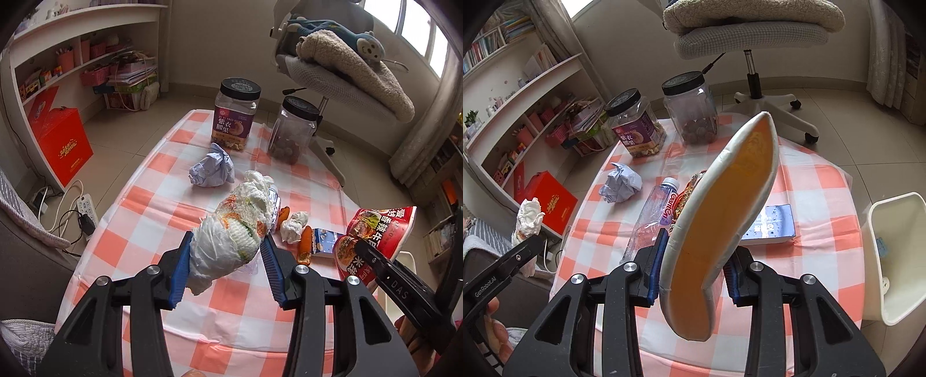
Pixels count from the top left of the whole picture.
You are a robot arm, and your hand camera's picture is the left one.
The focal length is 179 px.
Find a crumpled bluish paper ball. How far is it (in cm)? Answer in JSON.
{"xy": [212, 171], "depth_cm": 34.3}
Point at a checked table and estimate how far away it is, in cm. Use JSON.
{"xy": [150, 209], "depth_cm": 31.6}
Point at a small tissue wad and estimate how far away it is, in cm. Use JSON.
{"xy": [294, 226], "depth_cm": 30.0}
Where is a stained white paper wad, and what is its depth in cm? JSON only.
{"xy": [237, 228], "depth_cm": 10.2}
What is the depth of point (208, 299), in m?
0.236
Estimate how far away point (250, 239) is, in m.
0.101
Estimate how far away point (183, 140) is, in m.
0.449
